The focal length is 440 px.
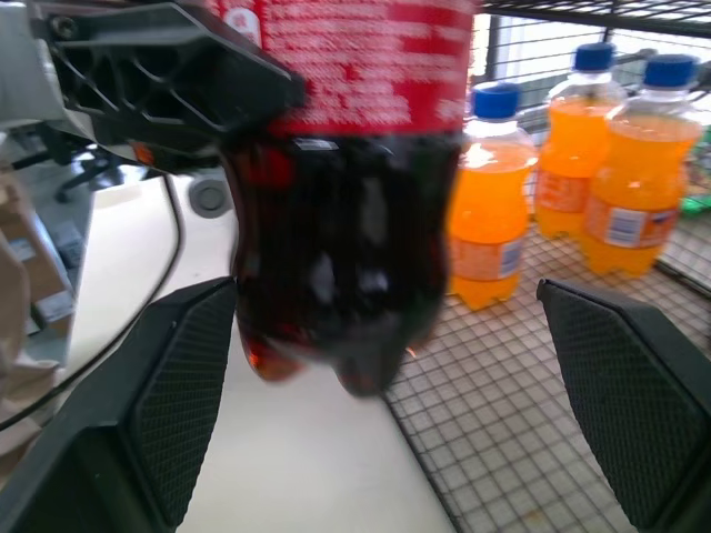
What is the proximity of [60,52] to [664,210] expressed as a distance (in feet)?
1.194

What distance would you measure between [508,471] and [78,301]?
0.382 meters

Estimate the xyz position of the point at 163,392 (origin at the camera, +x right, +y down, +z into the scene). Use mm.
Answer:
(-27, 19, 64)

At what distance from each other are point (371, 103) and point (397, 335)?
5.7 centimetres

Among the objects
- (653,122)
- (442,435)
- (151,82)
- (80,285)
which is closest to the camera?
(151,82)

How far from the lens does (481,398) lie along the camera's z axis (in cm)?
28.0

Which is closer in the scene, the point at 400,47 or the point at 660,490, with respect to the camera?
the point at 660,490

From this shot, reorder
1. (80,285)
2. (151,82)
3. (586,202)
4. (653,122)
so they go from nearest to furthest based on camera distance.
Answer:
(151,82), (653,122), (586,202), (80,285)

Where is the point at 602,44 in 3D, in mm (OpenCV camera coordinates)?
(189, -166, 329)

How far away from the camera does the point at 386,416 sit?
27.5cm

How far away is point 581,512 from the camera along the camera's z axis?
0.221 meters

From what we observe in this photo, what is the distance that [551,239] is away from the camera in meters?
0.408

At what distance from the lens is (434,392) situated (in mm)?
288

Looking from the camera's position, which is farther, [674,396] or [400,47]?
[400,47]

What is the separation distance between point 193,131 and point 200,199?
33.3 cm

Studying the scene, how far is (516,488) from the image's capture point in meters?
0.233

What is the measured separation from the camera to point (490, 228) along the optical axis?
0.296 m

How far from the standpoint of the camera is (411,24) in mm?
86

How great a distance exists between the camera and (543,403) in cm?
27.2

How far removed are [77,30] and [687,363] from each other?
12.6 centimetres

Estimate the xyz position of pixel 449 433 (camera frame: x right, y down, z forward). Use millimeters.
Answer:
(58, 102, 263)

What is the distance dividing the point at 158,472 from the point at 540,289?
0.085 m

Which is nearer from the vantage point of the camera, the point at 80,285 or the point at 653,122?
the point at 653,122
